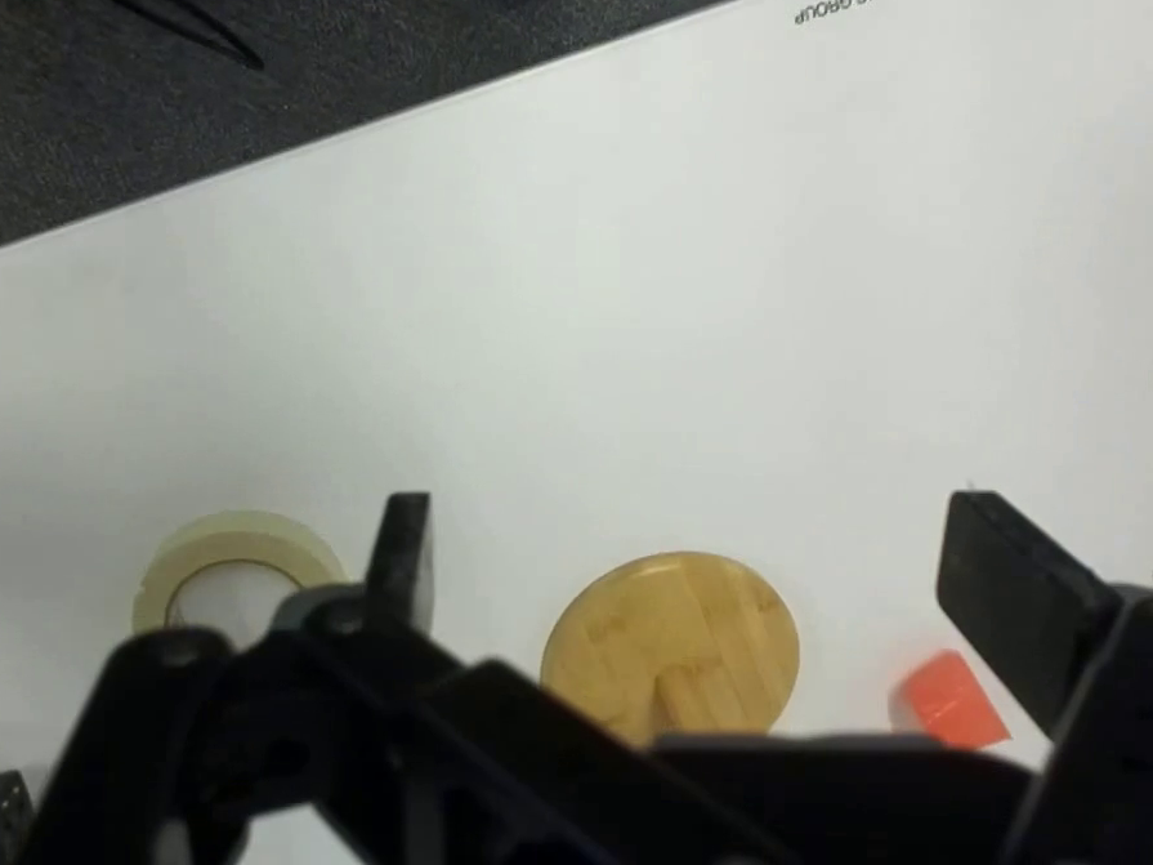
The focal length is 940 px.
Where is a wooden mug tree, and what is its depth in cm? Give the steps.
Pixel: (671, 633)
Opposite edges: (542, 662), (798, 633)
Apparent size = √((798 − 542)² + (662 − 633)²) = 258 px
Physical size ≈ 16.1 cm
Depth = focal length × physical size ÷ apparent size = 940 × 16.1 ÷ 258 = 58.7 cm
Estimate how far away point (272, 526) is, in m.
0.519
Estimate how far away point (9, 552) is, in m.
0.520
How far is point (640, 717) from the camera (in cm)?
60.0
